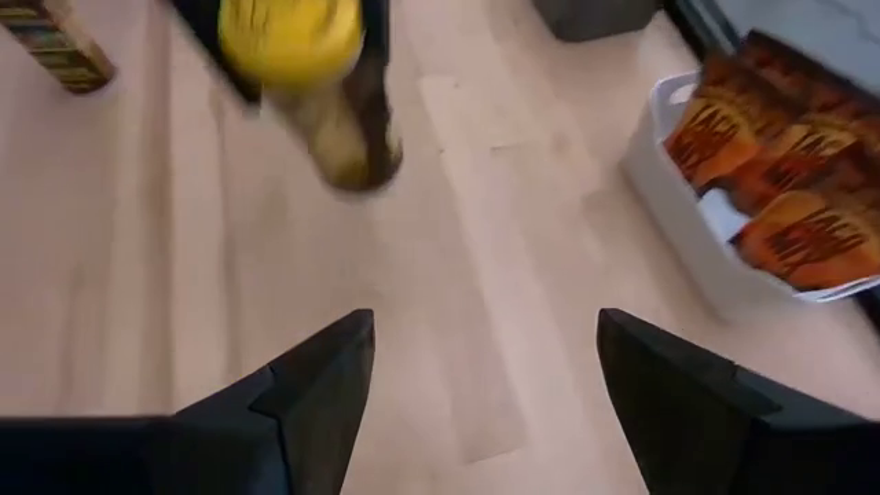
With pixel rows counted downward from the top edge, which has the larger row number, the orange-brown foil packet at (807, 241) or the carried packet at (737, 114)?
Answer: the orange-brown foil packet
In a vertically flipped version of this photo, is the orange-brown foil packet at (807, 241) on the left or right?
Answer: right
